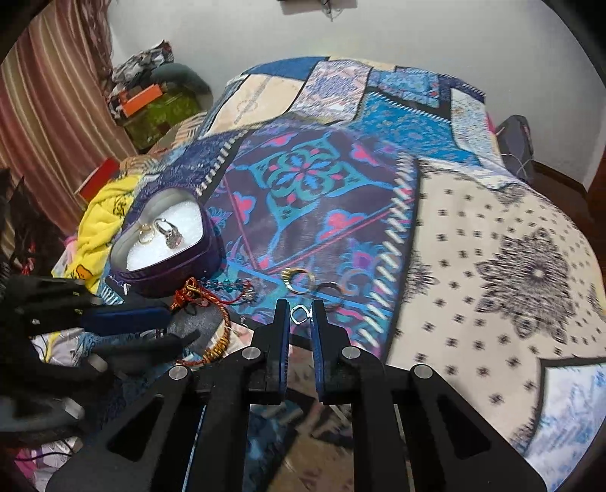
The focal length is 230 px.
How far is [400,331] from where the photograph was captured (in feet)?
0.444

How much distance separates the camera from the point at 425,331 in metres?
0.129

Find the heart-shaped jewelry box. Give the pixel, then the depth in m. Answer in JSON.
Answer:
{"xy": [167, 242], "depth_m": 0.171}

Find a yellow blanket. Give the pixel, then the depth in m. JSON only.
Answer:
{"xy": [100, 223], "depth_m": 0.407}

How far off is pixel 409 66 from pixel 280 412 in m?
1.474

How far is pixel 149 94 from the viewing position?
1032 mm

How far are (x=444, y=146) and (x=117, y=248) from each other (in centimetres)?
53.1

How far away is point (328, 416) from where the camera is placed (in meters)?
0.107

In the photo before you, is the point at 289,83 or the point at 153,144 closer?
the point at 289,83

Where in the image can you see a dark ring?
(333, 293)

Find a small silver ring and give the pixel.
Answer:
(300, 314)

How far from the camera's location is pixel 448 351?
11.0 cm

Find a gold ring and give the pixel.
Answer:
(297, 278)

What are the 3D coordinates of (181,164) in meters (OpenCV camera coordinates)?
(-0.149, -0.113, 0.267)

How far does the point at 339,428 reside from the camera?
0.339 feet

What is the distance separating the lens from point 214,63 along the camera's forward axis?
116.0cm

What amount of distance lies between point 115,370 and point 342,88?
2.125ft

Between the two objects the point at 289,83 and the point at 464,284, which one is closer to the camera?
the point at 464,284

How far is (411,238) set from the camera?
0.164m

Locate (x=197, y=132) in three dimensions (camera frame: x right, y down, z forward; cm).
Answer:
(-25.0, -29.9, 50.3)

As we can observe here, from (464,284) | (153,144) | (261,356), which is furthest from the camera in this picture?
(153,144)

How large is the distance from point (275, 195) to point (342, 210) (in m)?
0.062

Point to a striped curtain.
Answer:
(49, 114)
